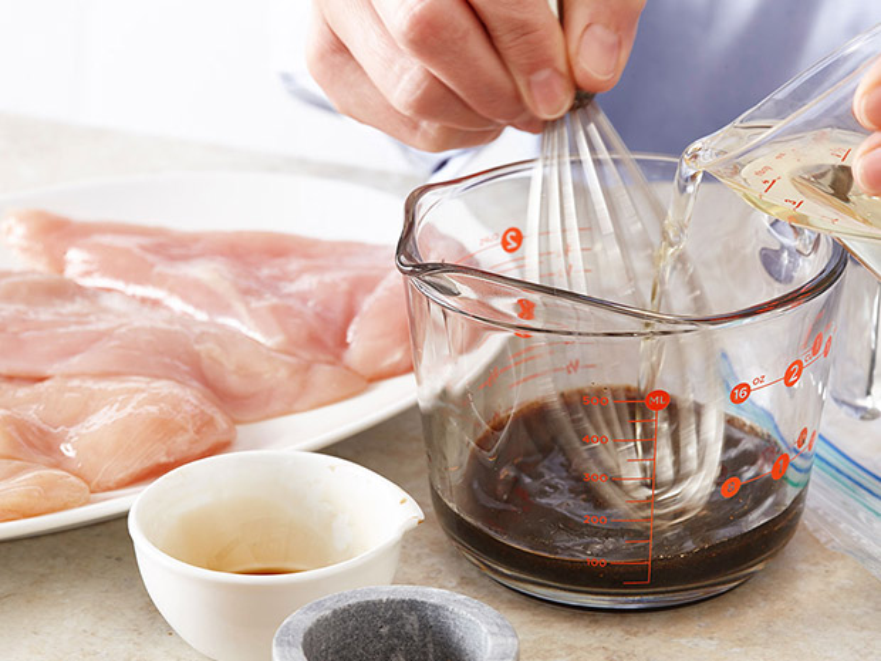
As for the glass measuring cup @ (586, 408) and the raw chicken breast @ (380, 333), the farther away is the raw chicken breast.
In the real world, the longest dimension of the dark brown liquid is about 9.8 cm.
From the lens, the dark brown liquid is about 46.4 cm away.
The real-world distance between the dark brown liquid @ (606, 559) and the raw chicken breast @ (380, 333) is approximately 17.7 cm.
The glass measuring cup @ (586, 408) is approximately 12.6 cm in width.
